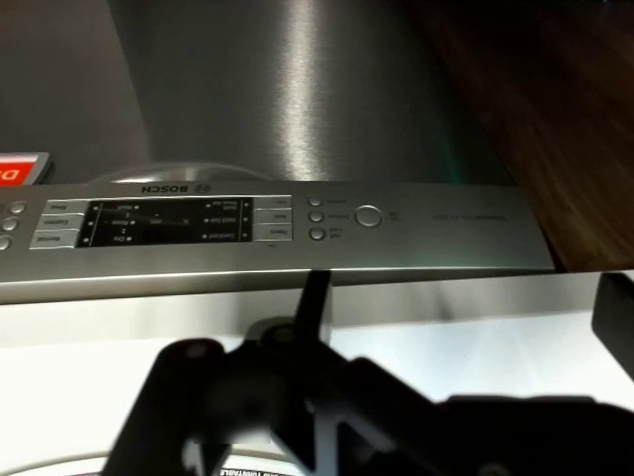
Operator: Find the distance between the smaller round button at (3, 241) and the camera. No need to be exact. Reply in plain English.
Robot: In this image, the depth of the smaller round button at (3, 241) is roughly 34 cm.
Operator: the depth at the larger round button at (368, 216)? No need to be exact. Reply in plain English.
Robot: From the lens, the larger round button at (368, 216) is about 39 cm away.
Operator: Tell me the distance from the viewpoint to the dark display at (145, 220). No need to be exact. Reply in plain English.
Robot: From the viewpoint of this photo, the dark display at (145, 220) is 36 cm away.
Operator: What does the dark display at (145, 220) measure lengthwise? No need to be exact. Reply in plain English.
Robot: Measured end to end, the dark display at (145, 220) is approximately 12 cm.
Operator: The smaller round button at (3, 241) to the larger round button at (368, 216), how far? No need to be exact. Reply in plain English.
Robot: The Euclidean distance from the smaller round button at (3, 241) to the larger round button at (368, 216) measures 26 cm.
